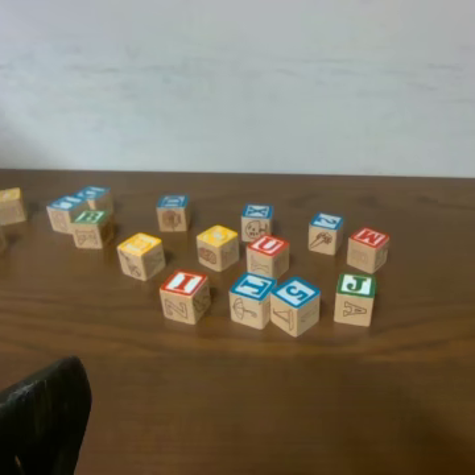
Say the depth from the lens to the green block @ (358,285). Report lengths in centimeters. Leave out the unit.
34.6
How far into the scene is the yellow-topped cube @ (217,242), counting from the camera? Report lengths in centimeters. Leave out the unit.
40.0
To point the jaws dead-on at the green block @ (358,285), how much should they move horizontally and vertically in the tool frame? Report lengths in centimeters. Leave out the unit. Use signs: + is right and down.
[+4.8, +10.9]
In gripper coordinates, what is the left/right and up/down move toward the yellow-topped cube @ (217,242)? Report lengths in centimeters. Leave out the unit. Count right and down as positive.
[-7.7, +10.0]
